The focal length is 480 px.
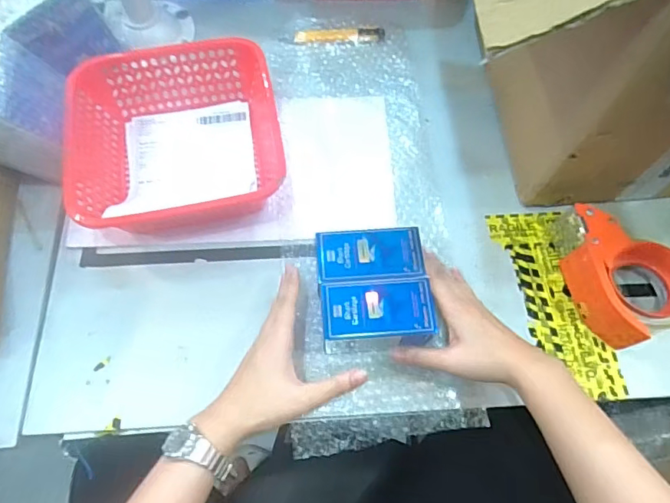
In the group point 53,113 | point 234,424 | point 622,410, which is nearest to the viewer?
point 234,424

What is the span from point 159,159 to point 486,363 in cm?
43.8

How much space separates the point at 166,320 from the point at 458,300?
30.1cm

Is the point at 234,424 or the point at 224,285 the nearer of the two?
the point at 234,424

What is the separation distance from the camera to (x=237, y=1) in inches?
28.29

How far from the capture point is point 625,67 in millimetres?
371

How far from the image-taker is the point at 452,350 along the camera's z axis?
438 mm

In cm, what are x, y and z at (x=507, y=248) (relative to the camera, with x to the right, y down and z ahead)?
(19.7, -0.3, 54.8)

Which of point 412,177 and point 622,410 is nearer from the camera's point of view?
point 412,177

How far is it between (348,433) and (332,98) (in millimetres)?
414

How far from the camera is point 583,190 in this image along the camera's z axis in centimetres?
54.2

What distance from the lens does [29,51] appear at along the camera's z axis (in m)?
0.548

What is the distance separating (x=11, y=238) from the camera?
1.794 ft

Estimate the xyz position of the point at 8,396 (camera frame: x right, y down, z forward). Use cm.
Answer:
(-32.4, 14.4, 47.6)

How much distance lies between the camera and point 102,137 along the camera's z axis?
57.0 cm

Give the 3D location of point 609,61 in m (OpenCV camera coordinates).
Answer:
(0.220, -0.152, 0.386)

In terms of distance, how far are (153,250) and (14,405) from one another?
202 mm

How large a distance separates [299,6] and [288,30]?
0.194 ft

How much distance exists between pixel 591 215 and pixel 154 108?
0.532m

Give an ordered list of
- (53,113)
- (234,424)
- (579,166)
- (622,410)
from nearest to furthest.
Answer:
(234,424) < (579,166) < (53,113) < (622,410)

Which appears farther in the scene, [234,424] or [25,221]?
[25,221]

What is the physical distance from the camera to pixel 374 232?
0.488m

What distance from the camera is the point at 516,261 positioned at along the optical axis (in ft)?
1.773
